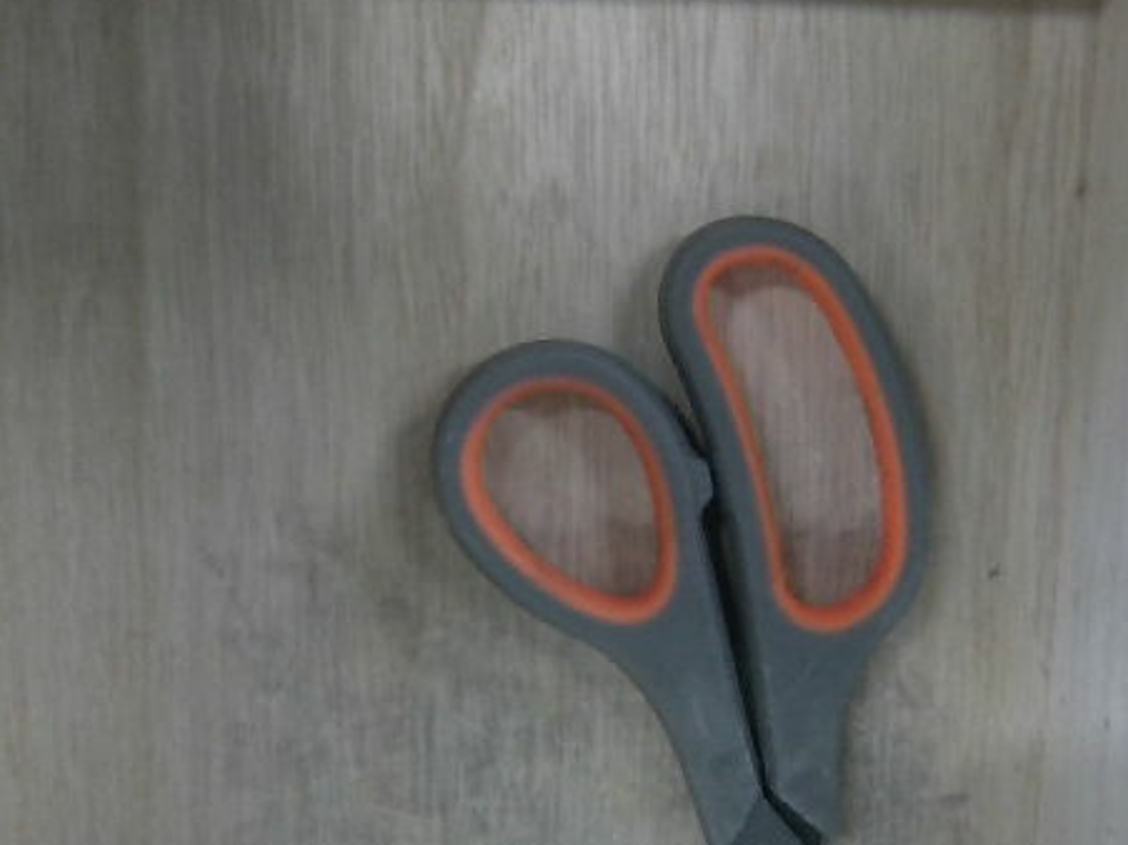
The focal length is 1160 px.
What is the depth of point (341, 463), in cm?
19.2
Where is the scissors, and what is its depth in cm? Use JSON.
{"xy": [744, 666], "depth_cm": 19.6}
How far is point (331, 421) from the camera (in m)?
0.191
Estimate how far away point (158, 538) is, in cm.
19.3
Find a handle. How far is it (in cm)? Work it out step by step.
Position in the image: (806, 653)
Edge pixels: (727, 538), (926, 492)
Size in the image = √((926 - 727)² + (538 - 492)²) = 204 px
Actual size ≈ 3.4 cm
Distance = focal length × actual size / size in the image = 1160 × 3.4 / 204 = 19.3 cm
